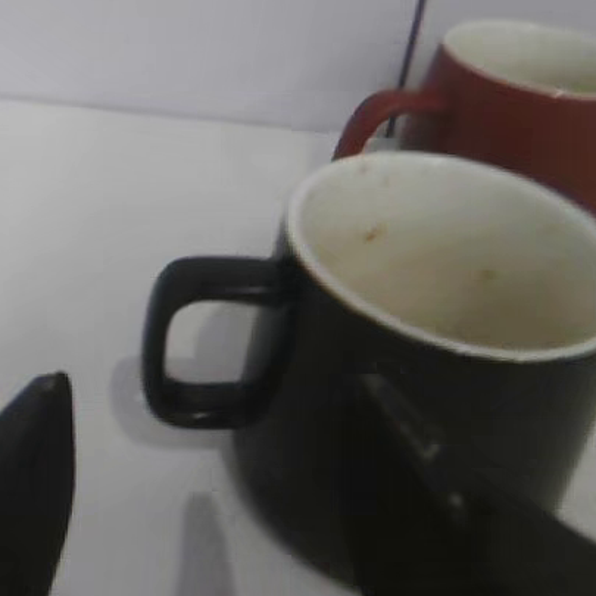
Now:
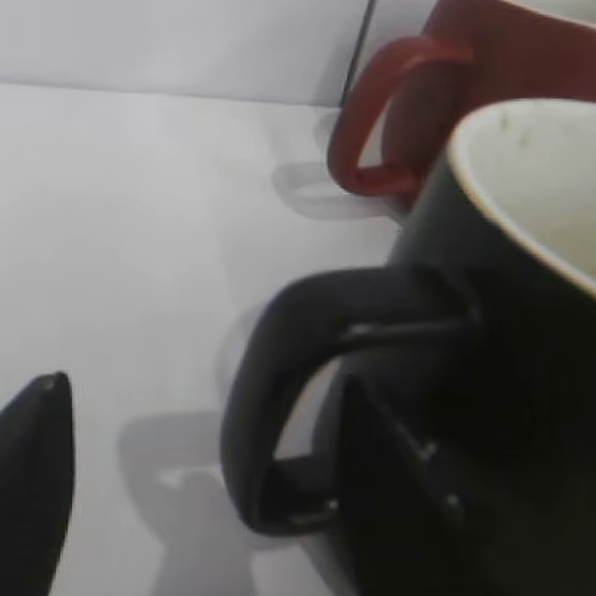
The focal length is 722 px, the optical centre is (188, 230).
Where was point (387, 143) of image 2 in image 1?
hidden
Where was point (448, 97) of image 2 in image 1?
[430, 139]
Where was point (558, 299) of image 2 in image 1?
[309, 282]
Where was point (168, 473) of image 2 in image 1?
[135, 393]
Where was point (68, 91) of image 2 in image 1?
[151, 117]
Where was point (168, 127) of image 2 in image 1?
[223, 150]
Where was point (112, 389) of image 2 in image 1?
[115, 336]
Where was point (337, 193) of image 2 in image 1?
hidden
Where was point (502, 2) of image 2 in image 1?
[466, 65]
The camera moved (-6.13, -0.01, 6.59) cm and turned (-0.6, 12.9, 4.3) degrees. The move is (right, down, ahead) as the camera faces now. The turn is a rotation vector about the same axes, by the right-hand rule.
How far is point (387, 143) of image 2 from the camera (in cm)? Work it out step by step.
Same point in image 1: hidden, so can't triangulate
Estimated depth ≈ 27.9 cm
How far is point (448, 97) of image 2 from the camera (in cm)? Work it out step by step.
Same point in image 1: (430, 139)
Lens distortion: small
Corrected for the turn = (430, 139) rotated by (0.6, -12.9, -4.3) degrees = (252, 125)
Disparity in x = 252 - 448 = -196 px
Pixels from centre = 252 - 188 = 64 px
Depth = (focal length × move right - pixels from centre × move ahead) / disparity = (722 × (-6.13) - 64 × 6.59) / (-196) = (-4425.86 - 421.76) / (-196) = -4847.62 / (-196) = 24.7 cm
